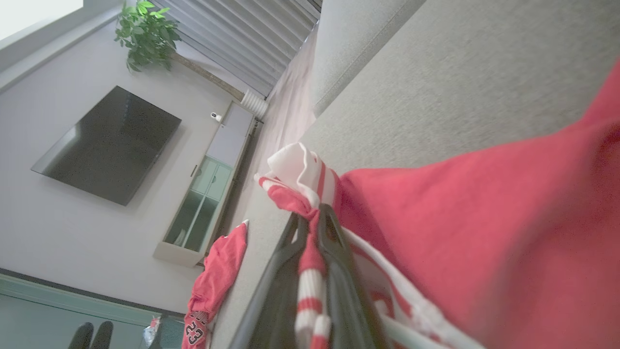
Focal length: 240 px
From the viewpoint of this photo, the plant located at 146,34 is 2.77 meters away.
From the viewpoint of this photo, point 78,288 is 1.74 meters away.
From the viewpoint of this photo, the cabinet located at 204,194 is 2.29 meters away.
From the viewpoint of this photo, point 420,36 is 0.24 meters away.
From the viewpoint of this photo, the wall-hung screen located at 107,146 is 2.20 meters away.
